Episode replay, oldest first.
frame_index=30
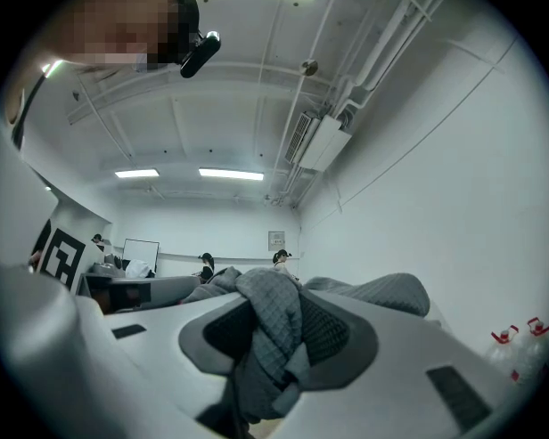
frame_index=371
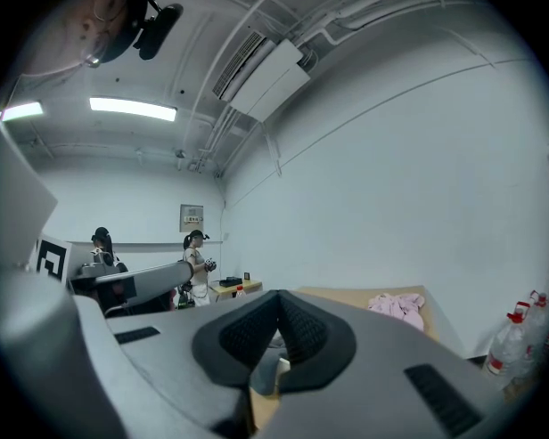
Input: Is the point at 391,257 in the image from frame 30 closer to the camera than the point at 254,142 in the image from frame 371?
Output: Yes
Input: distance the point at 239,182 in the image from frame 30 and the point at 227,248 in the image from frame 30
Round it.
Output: 1.7 metres
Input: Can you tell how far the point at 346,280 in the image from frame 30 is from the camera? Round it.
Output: 1.9 metres
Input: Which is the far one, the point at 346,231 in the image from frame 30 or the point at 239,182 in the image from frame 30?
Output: The point at 239,182 in the image from frame 30
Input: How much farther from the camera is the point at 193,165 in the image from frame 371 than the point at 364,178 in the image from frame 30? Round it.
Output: 0.8 metres
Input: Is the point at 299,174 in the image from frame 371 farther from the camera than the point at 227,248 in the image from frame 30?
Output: No
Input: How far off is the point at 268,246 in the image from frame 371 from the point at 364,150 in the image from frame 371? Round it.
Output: 1.5 metres
